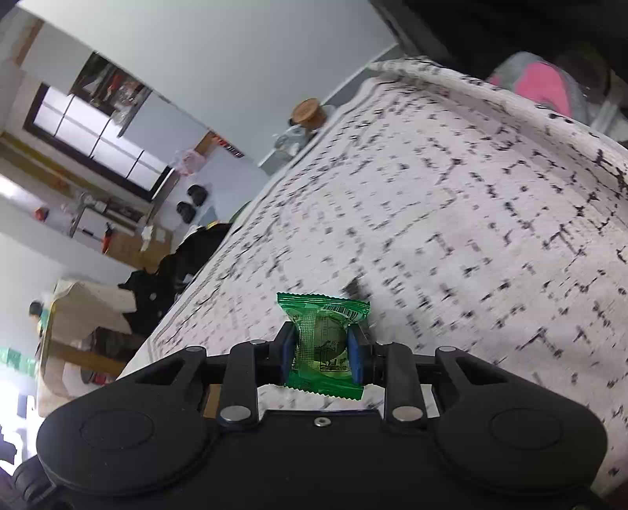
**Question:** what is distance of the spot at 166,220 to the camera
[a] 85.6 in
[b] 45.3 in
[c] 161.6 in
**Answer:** [a] 85.6 in

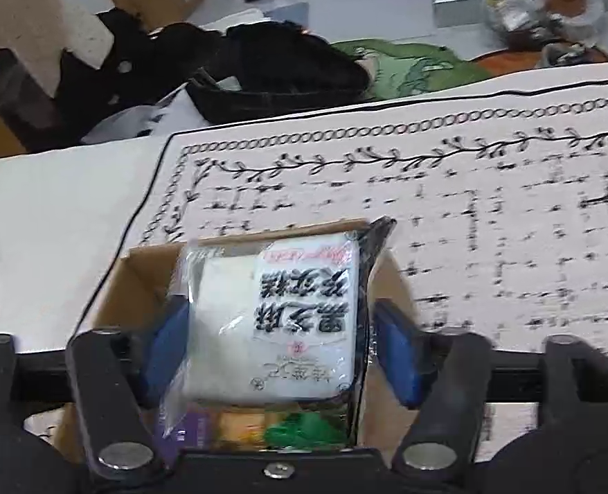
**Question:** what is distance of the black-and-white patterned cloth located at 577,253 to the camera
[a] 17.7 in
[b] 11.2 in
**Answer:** [b] 11.2 in

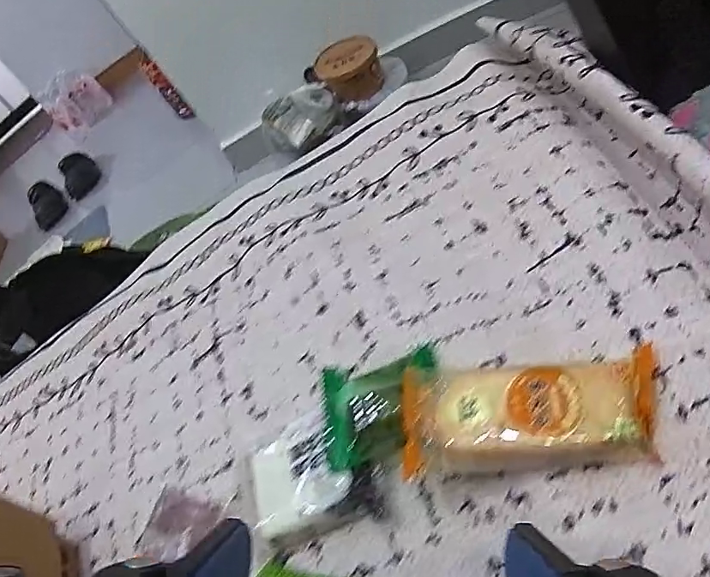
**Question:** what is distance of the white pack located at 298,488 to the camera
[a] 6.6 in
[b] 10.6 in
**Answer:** [b] 10.6 in

